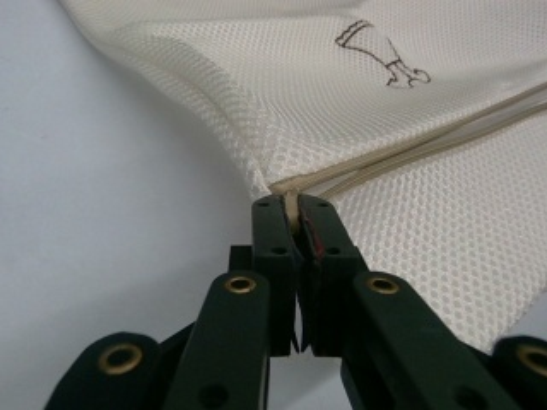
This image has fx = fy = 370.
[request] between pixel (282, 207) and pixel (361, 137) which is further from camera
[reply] pixel (361, 137)
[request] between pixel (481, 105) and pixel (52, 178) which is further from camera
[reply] pixel (481, 105)
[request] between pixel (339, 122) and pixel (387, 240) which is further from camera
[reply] pixel (339, 122)
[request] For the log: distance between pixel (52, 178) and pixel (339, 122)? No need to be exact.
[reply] 156 mm
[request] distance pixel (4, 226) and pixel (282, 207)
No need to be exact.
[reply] 143 mm
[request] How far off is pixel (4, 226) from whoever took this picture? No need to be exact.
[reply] 167 mm
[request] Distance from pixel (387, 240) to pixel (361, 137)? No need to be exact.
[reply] 53 mm
